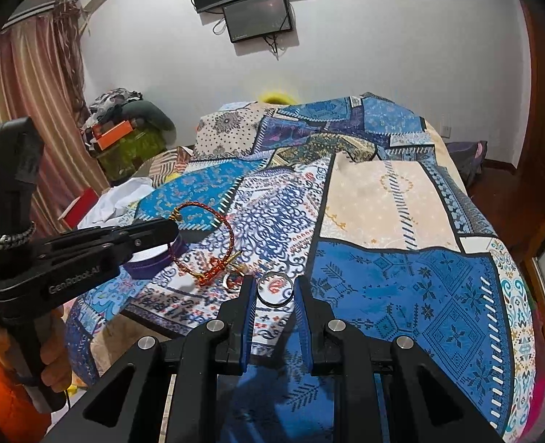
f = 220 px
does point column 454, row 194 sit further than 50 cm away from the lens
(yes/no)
No

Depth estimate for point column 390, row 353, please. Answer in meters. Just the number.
0.061

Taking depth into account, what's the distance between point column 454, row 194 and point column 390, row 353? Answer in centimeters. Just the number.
30.5

